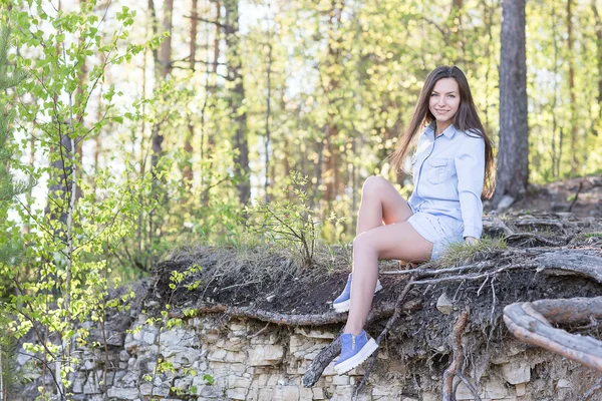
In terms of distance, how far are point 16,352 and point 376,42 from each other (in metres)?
9.18

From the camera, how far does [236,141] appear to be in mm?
11578

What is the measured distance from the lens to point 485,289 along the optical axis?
12.2 feet

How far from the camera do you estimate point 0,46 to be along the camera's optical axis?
4.23 metres

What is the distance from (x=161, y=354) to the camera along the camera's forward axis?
202 inches

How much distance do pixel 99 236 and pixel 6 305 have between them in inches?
30.2

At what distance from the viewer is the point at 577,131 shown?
1983 cm

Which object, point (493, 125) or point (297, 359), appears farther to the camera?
point (493, 125)

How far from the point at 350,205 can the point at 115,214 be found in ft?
39.7

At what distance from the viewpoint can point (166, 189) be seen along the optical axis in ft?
24.9

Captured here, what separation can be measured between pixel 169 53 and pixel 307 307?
8.25 m

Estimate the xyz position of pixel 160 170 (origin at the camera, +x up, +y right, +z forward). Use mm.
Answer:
(247, -1175, 5480)

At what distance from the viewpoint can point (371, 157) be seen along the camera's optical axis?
1391cm

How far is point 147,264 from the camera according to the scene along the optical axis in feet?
24.5

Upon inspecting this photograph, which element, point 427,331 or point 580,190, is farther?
point 580,190

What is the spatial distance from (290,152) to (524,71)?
11502 millimetres

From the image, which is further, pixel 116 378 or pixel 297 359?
pixel 116 378

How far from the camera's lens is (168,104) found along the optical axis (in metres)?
7.67

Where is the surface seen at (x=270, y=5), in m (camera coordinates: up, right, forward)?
(3.34, -0.52, 11.26)

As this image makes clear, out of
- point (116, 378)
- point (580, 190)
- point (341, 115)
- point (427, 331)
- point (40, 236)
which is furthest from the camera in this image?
point (341, 115)

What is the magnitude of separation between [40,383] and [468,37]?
942 cm

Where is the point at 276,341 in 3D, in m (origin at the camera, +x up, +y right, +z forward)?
(-0.98, -0.17, 4.58)

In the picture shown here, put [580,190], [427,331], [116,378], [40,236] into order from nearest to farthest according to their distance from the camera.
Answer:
[427,331] < [40,236] < [116,378] < [580,190]
